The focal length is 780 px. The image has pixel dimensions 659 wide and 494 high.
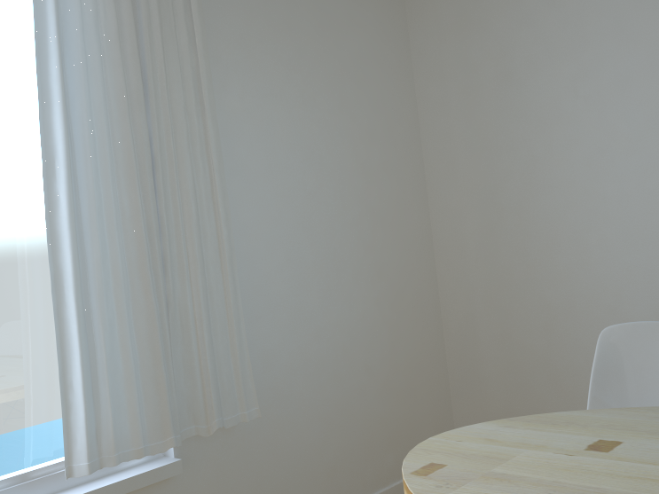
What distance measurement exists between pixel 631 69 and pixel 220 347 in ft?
6.94

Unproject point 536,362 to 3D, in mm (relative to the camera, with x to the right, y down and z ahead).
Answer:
(1009, 561, 3854)

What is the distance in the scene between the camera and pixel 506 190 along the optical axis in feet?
12.7

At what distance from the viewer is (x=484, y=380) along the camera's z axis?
4082mm

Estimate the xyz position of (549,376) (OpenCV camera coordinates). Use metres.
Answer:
(1.06, 0.62, 3.81)

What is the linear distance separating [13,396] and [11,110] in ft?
3.20

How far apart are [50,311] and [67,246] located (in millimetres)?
272

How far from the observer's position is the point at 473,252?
4.05 m

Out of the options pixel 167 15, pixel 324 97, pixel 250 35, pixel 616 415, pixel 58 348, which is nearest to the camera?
pixel 616 415

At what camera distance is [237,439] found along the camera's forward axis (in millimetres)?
3257

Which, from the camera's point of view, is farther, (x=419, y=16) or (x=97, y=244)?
(x=419, y=16)

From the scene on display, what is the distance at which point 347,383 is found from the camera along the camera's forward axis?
3.71 metres

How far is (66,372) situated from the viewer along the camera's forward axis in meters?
2.73

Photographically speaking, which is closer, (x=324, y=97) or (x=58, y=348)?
(x=58, y=348)

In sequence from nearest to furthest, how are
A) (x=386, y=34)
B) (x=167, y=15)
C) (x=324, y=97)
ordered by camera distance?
(x=167, y=15)
(x=324, y=97)
(x=386, y=34)

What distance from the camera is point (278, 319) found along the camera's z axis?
3.44 metres

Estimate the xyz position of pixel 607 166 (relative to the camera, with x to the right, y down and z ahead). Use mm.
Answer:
(1257, -363, 3479)

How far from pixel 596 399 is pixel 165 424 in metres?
1.48

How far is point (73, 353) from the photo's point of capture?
8.93 ft

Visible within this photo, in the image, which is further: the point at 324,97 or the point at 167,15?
the point at 324,97

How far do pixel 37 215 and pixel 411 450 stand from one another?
1.57m

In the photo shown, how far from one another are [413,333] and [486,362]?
0.40m

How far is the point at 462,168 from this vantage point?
4.04 m
